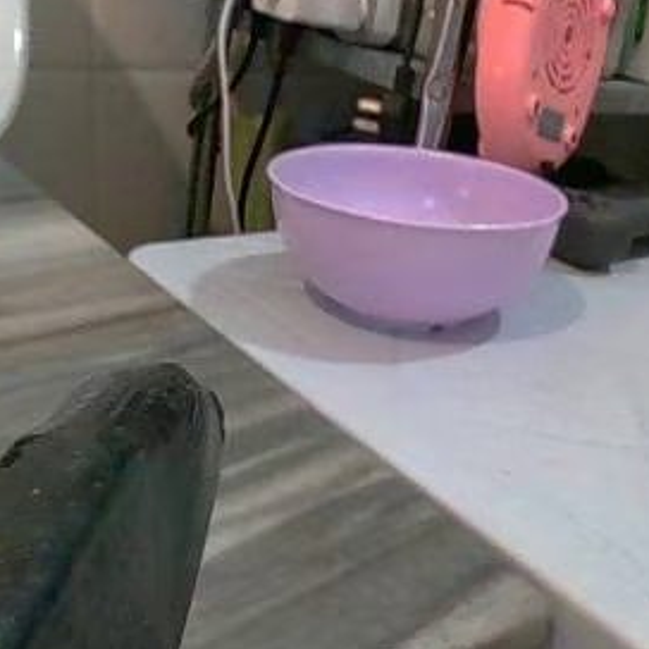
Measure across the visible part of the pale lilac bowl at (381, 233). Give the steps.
Physical span: about 12.8 cm
Endpoints: (279, 228), (553, 244)
Apparent span = sqrt((553 - 279)^2 + (244 - 228)^2) = 274 px
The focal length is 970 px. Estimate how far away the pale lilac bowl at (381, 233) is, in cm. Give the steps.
Depth = focal length * physical span / apparent span = 970 * 12.8 / 274 = 45.3 cm
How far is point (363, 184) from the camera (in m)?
0.52
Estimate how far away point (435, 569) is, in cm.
29.8
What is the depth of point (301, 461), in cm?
34.2
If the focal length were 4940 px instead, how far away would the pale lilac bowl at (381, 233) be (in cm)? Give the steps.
Depth = focal length * physical span / apparent span = 4940 * 12.8 / 274 = 230.8 cm
